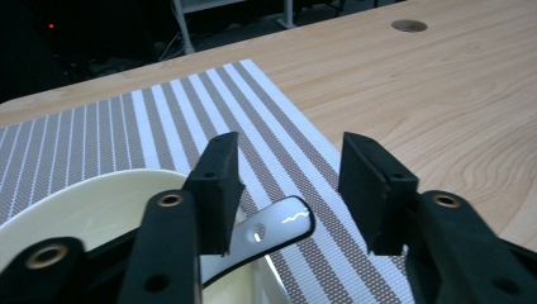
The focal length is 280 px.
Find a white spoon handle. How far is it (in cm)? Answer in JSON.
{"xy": [279, 223], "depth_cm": 9.9}
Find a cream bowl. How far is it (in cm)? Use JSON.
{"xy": [82, 209], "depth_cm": 13.7}
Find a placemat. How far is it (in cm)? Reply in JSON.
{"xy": [95, 138], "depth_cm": 27.0}
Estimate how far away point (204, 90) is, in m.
0.319
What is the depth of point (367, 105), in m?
0.278
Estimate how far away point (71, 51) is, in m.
1.636
